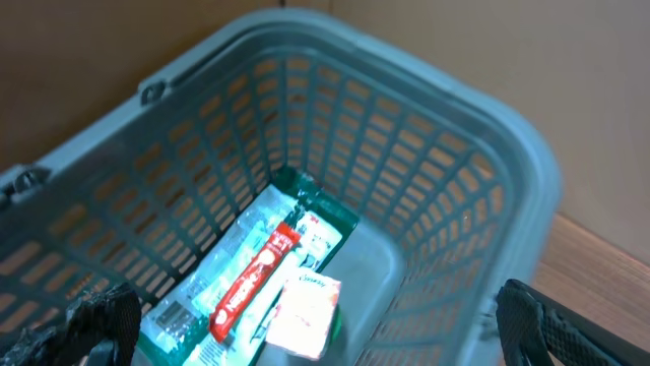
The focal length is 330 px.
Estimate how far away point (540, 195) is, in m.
0.23
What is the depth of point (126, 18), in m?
0.29
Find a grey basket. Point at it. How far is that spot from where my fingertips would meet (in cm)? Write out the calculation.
Where the fingertips would meet: at (322, 300), depth ≈ 9.5 cm
Grey basket: at (291, 93), depth ≈ 35.8 cm
Forward = object depth − fingertip depth = 35.8 − 9.5 = 26.3 cm
Right of the fingertips ≈ -3.6 cm
Down from the fingertips ≈ -13.2 cm
Distance = √(forward² + right² + down²) = √(26.3² + (-3.6)² + (-13.2)²) = 29.6 cm
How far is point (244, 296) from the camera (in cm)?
37.4
